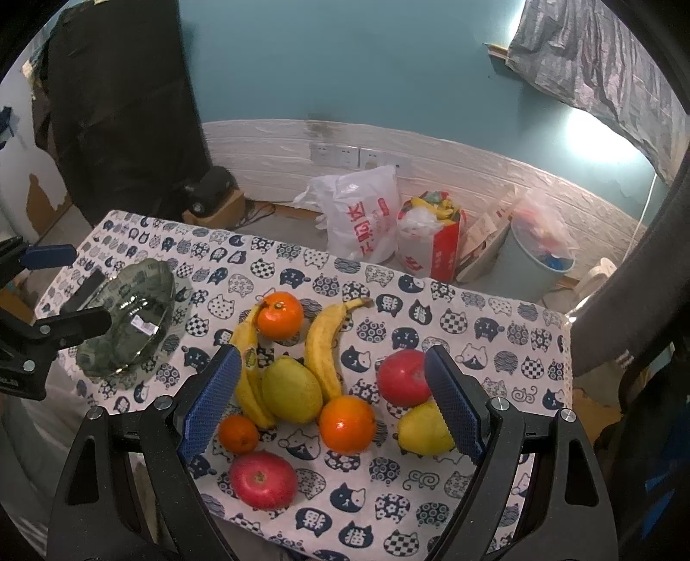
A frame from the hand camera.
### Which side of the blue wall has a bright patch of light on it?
The bright patch is on the right side of the wall.

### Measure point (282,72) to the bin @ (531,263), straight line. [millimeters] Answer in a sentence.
A straight line from point (282,72) to the bin @ (531,263) would be 920 mm long.

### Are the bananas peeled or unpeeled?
The bananas are unpeeled.

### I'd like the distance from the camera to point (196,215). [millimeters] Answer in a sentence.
Relative to the camera, point (196,215) sits at a depth of 947 mm.

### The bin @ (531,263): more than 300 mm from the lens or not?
yes

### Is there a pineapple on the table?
No, there is no pineapple on the table.

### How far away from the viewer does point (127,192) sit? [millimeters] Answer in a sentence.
The range from the camera to point (127,192) is 682 mm.

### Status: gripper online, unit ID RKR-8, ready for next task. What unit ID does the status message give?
The unit ID is RKR-8.

